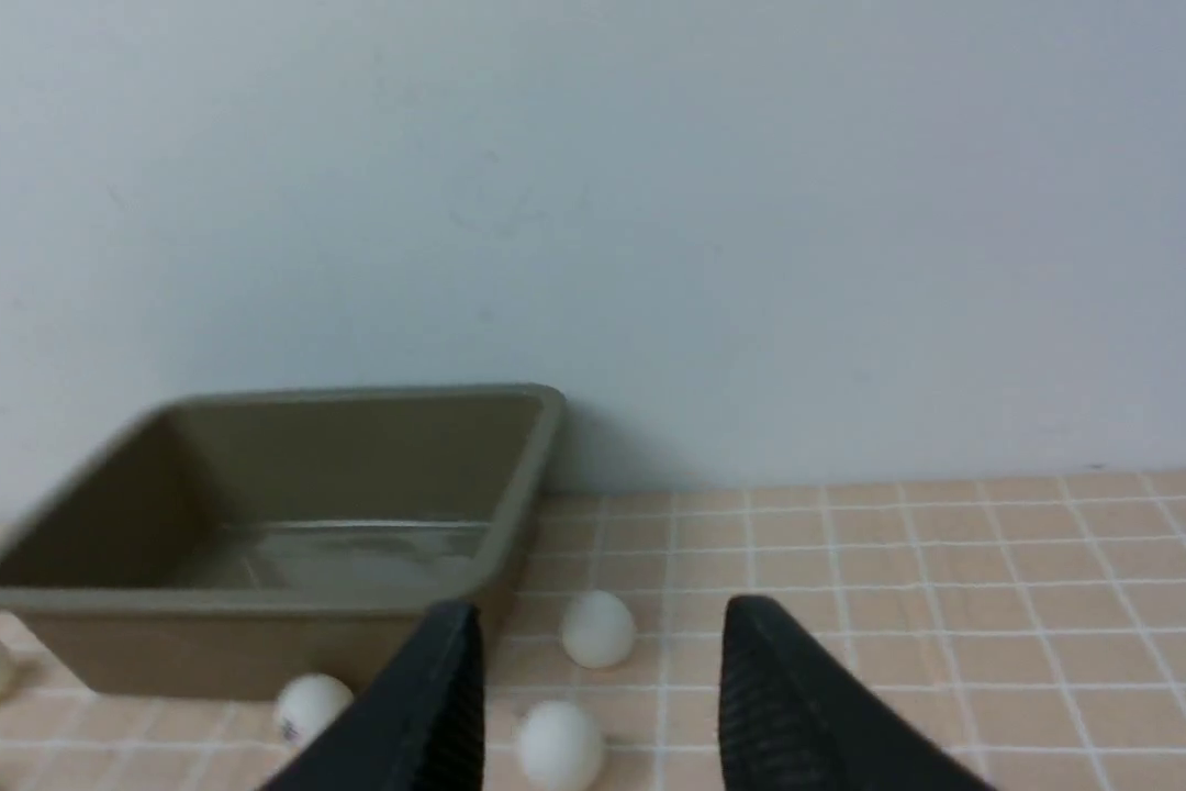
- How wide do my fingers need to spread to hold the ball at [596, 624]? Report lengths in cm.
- 3.9 cm.
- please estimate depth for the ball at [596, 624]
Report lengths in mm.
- 523 mm.
